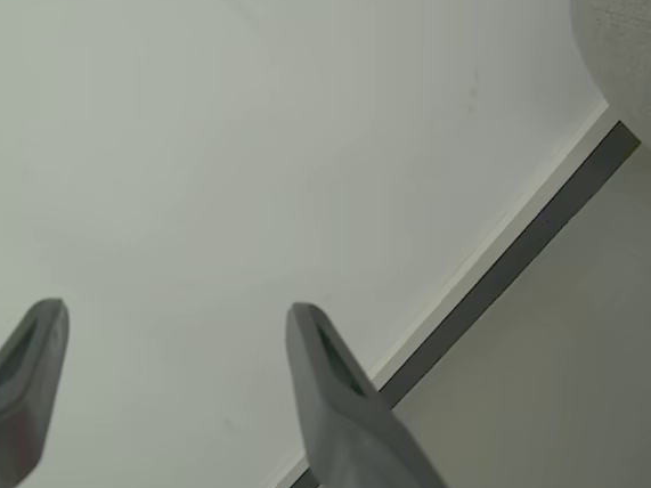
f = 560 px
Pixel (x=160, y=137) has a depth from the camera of 609 mm.
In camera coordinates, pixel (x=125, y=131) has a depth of 597 mm.
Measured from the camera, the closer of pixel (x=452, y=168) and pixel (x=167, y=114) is pixel (x=167, y=114).
